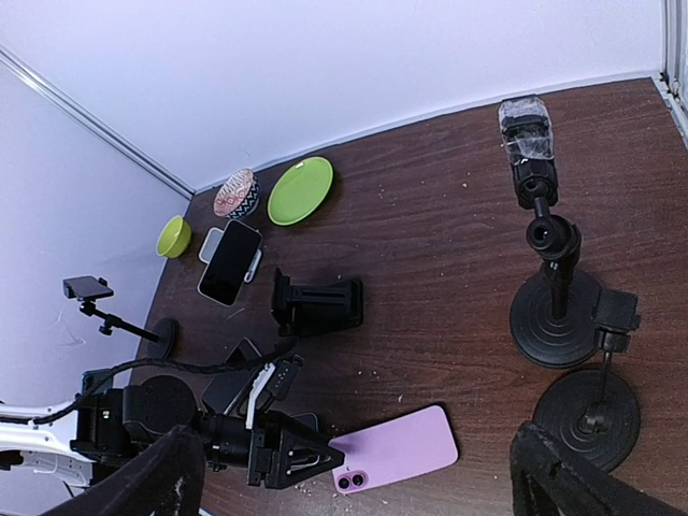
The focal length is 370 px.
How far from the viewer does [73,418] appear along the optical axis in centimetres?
28.0

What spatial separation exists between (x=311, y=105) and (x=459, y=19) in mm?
324

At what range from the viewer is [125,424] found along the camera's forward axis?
0.819 feet

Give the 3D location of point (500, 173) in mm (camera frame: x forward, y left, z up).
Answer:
(466, -208, 113)

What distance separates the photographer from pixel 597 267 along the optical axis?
0.341 metres

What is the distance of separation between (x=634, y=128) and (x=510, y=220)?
0.771 feet

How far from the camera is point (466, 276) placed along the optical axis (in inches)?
16.91

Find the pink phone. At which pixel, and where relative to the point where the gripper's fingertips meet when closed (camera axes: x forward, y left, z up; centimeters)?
(395, 447), offset (28.1, -5.0, -16.3)

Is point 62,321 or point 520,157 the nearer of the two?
point 520,157

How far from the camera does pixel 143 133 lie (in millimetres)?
806

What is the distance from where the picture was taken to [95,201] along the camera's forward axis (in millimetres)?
778

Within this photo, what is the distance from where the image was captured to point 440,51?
0.497 metres

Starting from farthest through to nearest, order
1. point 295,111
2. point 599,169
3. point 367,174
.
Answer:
point 295,111 → point 367,174 → point 599,169

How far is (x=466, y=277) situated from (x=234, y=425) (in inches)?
12.34

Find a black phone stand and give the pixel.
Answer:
(318,305)

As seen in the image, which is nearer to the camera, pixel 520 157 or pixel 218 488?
pixel 520 157

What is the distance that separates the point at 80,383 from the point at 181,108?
2.312ft

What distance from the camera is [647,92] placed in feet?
1.231

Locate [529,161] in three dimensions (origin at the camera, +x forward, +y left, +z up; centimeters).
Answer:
(18.1, -10.0, 5.2)
